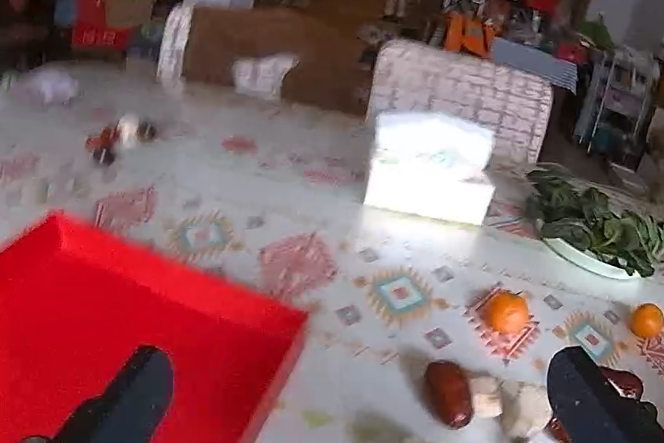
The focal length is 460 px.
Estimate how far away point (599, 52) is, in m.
3.446
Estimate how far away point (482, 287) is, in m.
0.410
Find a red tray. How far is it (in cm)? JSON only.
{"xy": [32, 331], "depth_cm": 24.7}
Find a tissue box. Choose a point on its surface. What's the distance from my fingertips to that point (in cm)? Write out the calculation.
Where the fingertips would meet: pixel (360, 336), depth: about 13.1 cm
Tissue box: pixel (401, 184), depth: about 48.3 cm
Ahead = object depth - fingertip depth = 48.3 - 13.1 = 35.2 cm
Right of the fingertips: about 4.3 cm
Down from the fingertips: about -7.0 cm
Total distance = sqrt(ahead^2 + right^2 + down^2) = sqrt(35.2^2 + 4.3^2 + (-7.0)^2) = 36.1 cm
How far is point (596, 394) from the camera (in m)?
0.079
